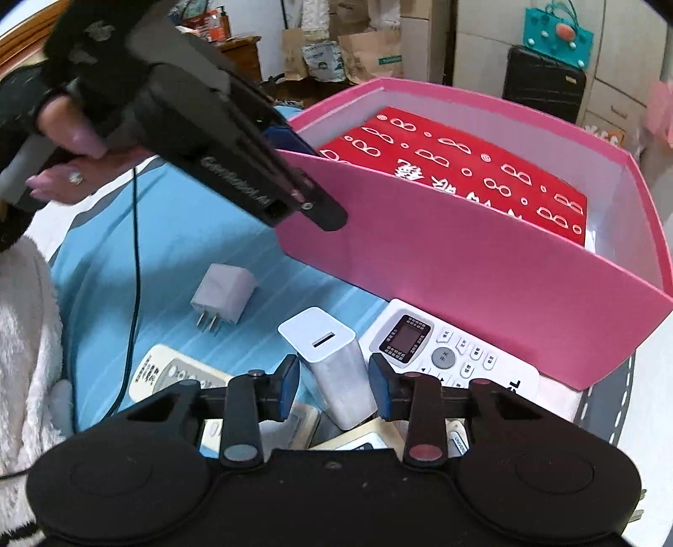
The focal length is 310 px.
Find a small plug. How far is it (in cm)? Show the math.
Position in the image: (223, 295)
Opposite edges: (208, 323), (237, 266)
Span in the image = sqrt((237 - 208)^2 + (323 - 266)^2) = 64 px
True span ≈ 5.4 cm
Distance from the camera = focal length * true span / span in the image = 310 * 5.4 / 64 = 26.2 cm
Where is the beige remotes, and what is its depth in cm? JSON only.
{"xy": [168, 375], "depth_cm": 20.2}
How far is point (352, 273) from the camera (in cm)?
24.4
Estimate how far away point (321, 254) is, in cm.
25.0
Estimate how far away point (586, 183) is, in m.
0.236
